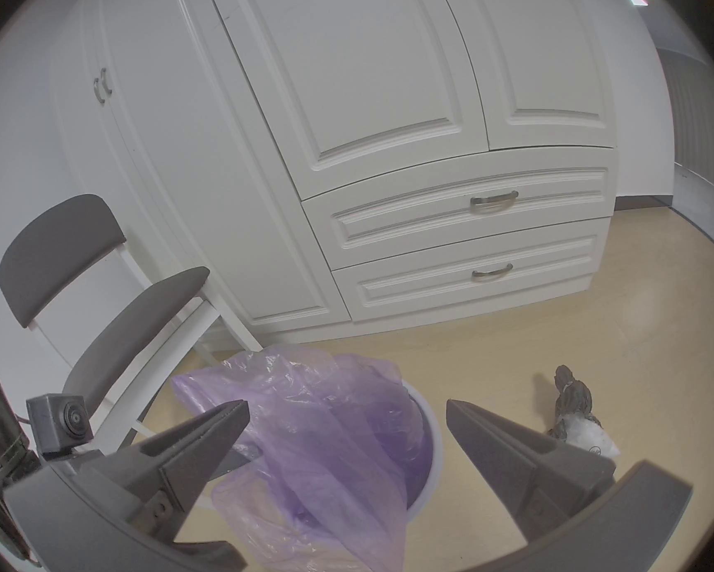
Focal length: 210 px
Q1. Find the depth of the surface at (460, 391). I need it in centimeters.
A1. 44.8 centimeters

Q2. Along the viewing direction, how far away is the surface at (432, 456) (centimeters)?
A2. 18.7 centimeters

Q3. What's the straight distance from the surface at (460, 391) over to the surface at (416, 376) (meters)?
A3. 0.115 meters

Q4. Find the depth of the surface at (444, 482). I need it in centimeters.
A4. 30.1 centimeters

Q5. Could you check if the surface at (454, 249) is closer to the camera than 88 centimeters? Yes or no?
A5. yes

